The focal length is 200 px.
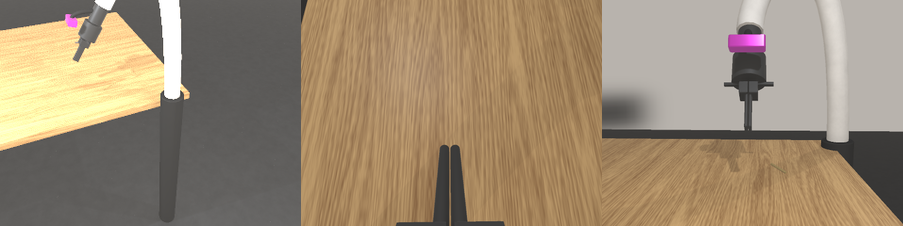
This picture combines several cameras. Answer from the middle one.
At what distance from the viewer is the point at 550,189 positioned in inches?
9.21

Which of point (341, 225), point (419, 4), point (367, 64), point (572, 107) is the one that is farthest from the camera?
point (419, 4)

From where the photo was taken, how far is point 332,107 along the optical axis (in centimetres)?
26.6

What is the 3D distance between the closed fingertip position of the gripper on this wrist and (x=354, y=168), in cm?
16.2

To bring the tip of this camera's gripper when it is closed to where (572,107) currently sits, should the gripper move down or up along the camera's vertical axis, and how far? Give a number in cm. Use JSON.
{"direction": "up", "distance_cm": 3.9}

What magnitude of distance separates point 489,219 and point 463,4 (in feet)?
1.004

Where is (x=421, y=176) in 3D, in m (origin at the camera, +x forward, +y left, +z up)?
(0.239, 0.036, -0.076)

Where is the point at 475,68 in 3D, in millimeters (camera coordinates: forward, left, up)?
(282, -34, 63)

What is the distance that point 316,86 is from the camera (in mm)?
275

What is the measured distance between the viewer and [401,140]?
0.828 ft

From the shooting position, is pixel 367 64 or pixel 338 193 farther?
pixel 367 64

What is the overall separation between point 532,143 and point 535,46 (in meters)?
0.145

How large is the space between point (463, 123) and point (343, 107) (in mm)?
162

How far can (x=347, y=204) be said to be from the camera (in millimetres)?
230

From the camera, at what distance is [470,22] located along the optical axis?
30.6cm

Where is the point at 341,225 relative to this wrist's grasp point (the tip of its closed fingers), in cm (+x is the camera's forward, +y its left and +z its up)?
(8.7, 12.2, -9.5)

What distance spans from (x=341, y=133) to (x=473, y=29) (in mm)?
237

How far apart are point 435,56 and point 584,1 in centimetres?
25.5

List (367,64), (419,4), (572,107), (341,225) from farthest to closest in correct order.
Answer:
(419,4) → (367,64) → (572,107) → (341,225)

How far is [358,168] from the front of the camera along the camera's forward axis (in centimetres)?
24.2

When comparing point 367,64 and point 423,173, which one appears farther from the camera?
point 367,64

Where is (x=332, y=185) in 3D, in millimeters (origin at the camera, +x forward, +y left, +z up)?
(237, 141, -86)

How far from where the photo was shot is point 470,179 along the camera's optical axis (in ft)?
0.779

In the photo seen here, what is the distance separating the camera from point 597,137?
0.252m

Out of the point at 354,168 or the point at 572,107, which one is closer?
the point at 354,168

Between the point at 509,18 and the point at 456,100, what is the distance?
6.26 inches
